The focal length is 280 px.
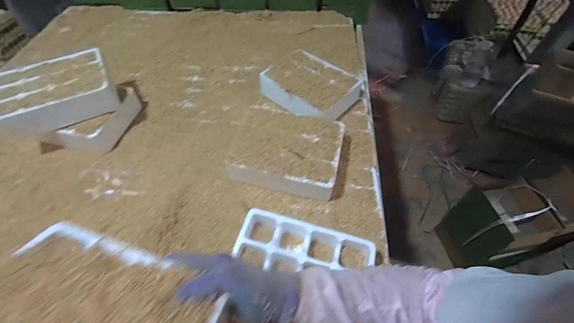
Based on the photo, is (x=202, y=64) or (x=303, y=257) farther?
(x=202, y=64)

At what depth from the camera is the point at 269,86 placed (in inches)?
31.30

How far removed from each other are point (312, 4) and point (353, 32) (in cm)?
19.9

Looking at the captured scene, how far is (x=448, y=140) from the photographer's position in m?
1.76

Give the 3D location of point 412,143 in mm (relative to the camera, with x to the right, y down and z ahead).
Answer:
(810, -115, 1796)

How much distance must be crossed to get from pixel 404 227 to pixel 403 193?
22.2cm

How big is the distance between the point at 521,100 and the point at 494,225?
2.143 ft

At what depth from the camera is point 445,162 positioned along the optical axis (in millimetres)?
1708

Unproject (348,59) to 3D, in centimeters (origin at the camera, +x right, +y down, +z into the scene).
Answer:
(21.0, -34.9, 94.5)

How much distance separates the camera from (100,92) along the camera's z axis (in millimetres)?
654

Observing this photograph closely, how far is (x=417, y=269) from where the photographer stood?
14.55 inches

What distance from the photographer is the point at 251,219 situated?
0.53 metres

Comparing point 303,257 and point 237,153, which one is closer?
point 303,257

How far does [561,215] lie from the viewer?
3.813 feet

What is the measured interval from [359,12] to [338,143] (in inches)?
28.17

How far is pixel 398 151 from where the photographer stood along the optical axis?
1.77 metres

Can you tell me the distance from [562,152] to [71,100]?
6.551 ft

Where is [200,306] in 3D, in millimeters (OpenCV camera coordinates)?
(-89, 150, 297)

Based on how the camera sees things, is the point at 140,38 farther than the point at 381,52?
No

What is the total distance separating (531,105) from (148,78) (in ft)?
5.45

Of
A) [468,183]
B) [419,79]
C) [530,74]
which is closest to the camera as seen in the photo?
[530,74]

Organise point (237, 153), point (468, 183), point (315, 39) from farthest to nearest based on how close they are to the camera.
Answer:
point (468, 183)
point (315, 39)
point (237, 153)

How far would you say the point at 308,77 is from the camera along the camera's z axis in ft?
2.56
